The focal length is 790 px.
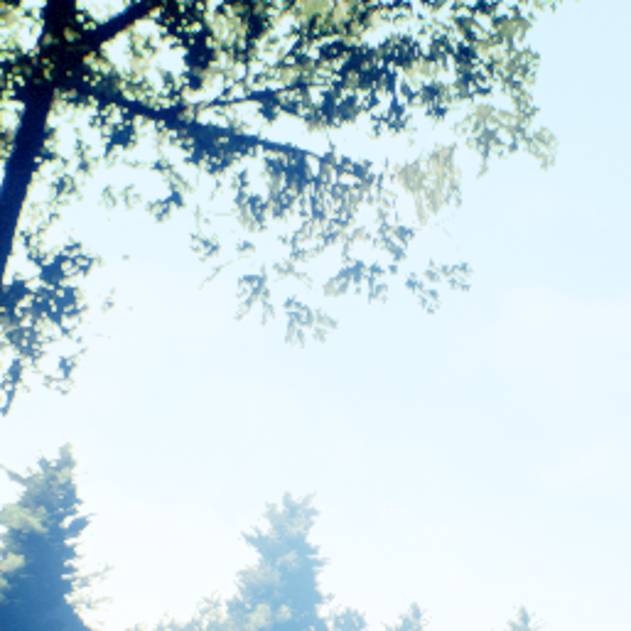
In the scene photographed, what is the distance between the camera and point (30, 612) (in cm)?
2547

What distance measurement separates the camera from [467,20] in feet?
40.6

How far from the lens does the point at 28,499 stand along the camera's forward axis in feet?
93.4

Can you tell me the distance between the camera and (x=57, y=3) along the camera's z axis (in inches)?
560

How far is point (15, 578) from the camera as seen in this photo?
82.0 feet
